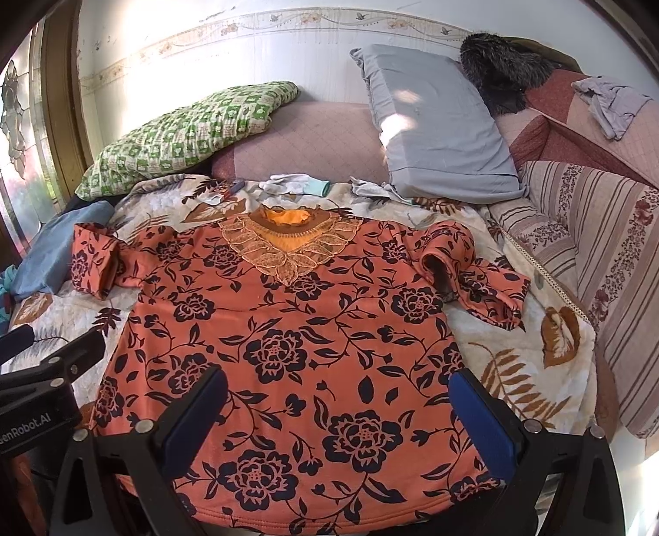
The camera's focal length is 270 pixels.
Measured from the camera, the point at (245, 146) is 67 centimetres away.
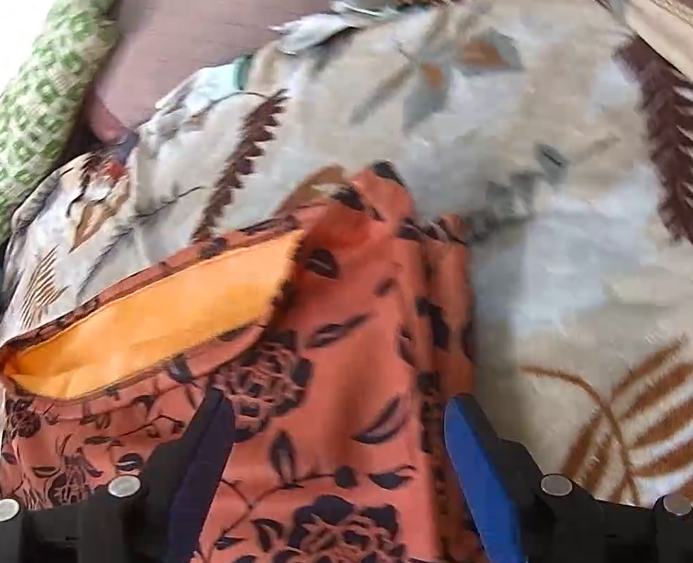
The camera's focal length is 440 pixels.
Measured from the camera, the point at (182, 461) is 8 centimetres away.
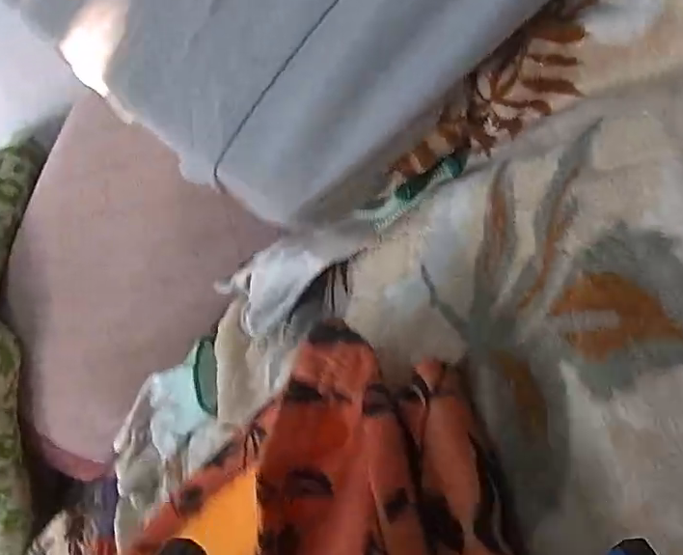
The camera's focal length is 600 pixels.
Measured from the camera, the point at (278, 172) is 26 centimetres away.
